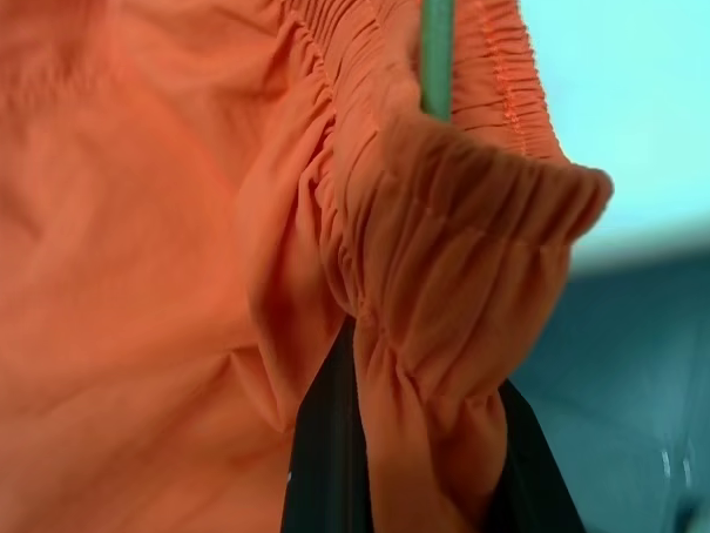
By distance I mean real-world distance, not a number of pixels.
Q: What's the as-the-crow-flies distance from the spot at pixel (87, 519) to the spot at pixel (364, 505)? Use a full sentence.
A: A string stretched from the spot at pixel (87, 519) to the spot at pixel (364, 505) would measure 0.078 m.
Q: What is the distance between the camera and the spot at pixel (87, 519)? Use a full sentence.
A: In camera coordinates, the spot at pixel (87, 519) has a depth of 0.098 m.
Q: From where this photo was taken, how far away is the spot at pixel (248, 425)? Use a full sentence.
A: The spot at pixel (248, 425) is at a depth of 0.099 m.
